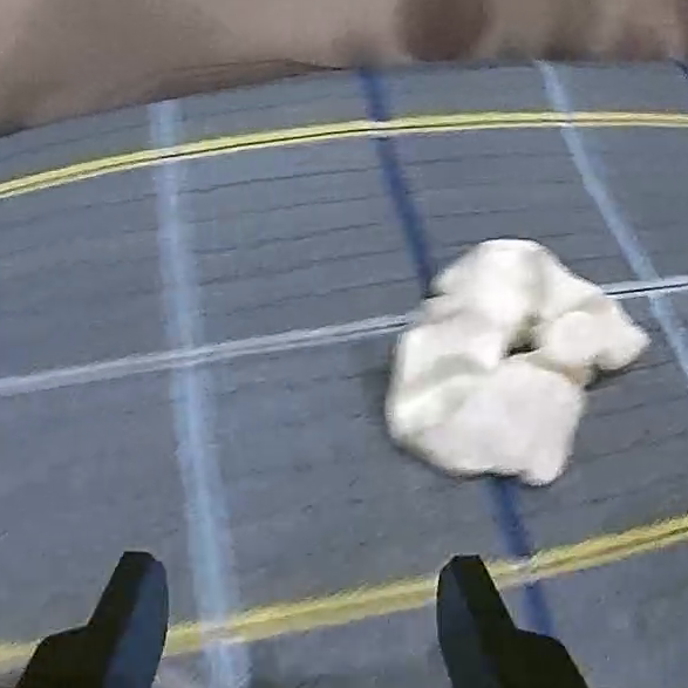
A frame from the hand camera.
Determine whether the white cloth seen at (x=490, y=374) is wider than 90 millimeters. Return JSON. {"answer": false}
